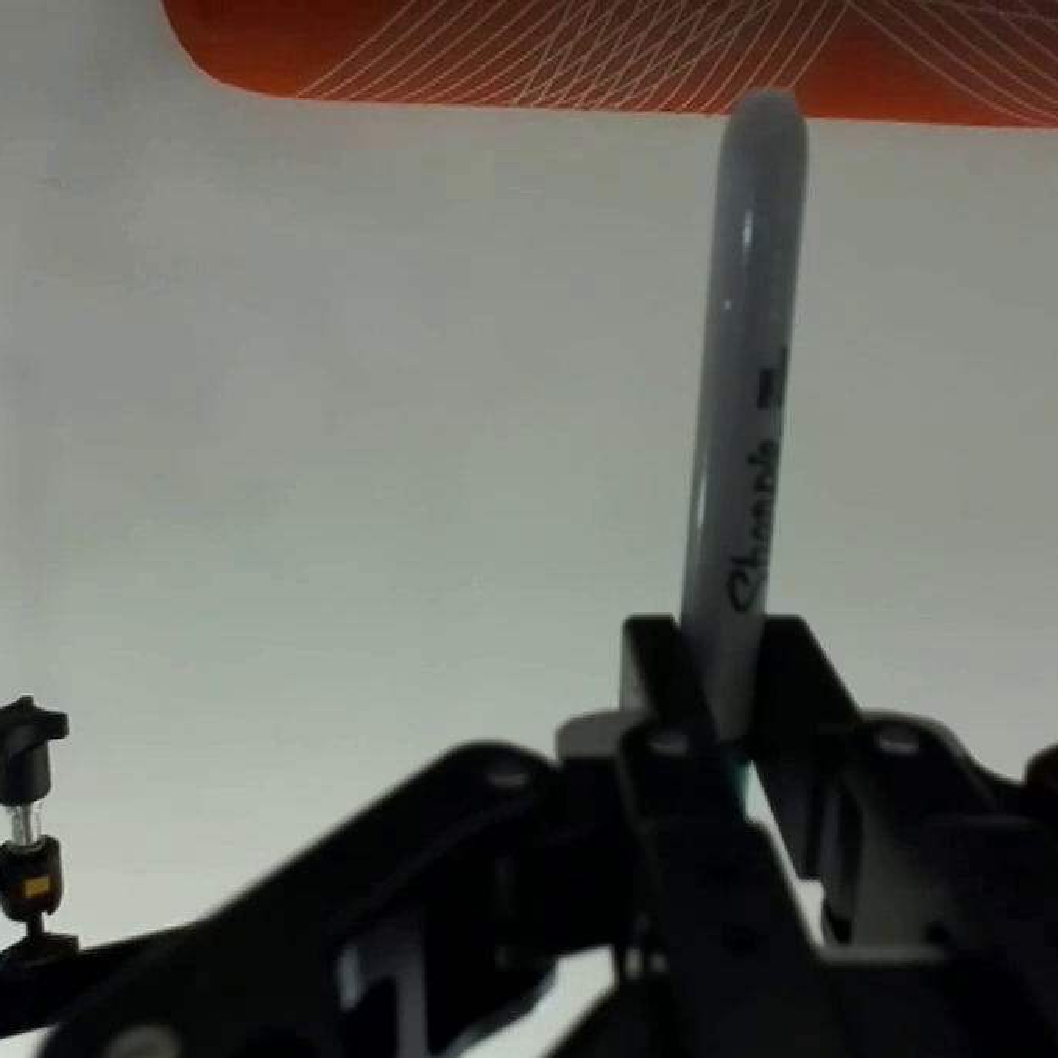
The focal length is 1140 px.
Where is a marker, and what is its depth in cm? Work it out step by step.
Location: (747, 373)
Edge pixels: (698, 412), (782, 419)
Size in pixels = sqrt((782 - 698)^2 + (419 - 412)^2) = 84 px
True size ≈ 1.1 cm
Depth = focal length * true size / size in pixels = 1140 * 1.1 / 84 = 14.9 cm
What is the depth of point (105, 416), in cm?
101.3
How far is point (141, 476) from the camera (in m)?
1.029
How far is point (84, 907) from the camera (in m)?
1.168
